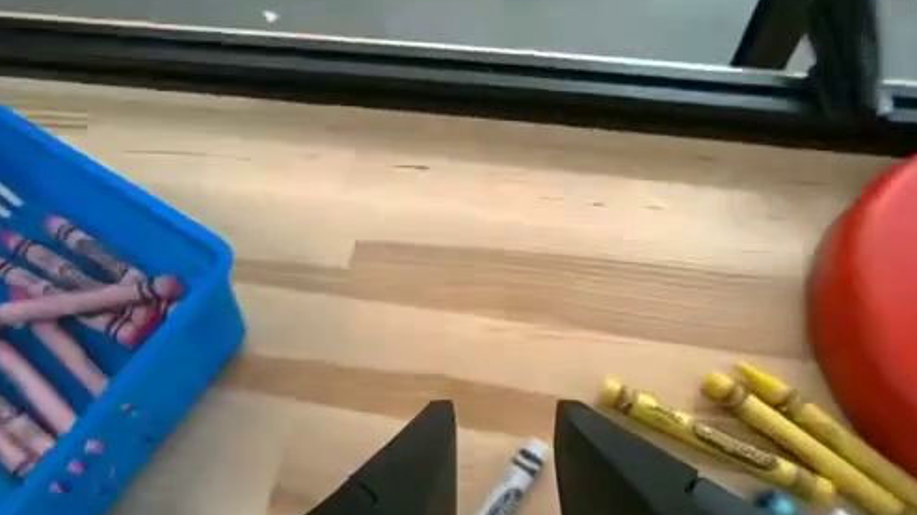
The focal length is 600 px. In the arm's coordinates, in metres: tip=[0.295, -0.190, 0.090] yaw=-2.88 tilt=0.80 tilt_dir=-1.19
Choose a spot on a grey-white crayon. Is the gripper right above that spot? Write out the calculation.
Grey-white crayon: at (499, 508)
Going straight down, the gripper lands at: (525, 503)
Offset right in the image: about -0.009 m
Offset up in the image: about -0.002 m
Image right, in the arm's axes = (cos(yaw), sin(yaw)) = (cos(-2.88), sin(-2.88)) = (-0.966, -0.259)
Image up, in the arm's axes = (-sin(yaw), cos(yaw)) = (0.259, -0.966)
Move = offset right * image right + offset up * image up = -0.009 * (-0.966, -0.259) + (-0.002) * (0.259, -0.966) = (0.008, 0.004) m
Target = tip + move = (0.295, -0.190) + (0.008, 0.004) = (0.303, -0.186) m
Length of the move = sqrt(0.008^2 + 0.004^2) = 0.009 m
Lined up (within 0.02 m)? 0.009 < 0.02, so yes
